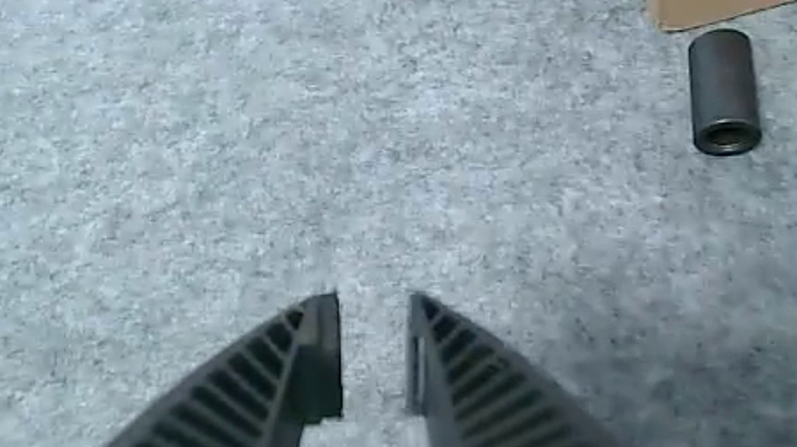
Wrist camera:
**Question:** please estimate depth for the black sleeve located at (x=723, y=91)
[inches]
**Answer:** ~9.0 inches

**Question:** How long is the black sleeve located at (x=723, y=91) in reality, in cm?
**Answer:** ~3.8 centimeters

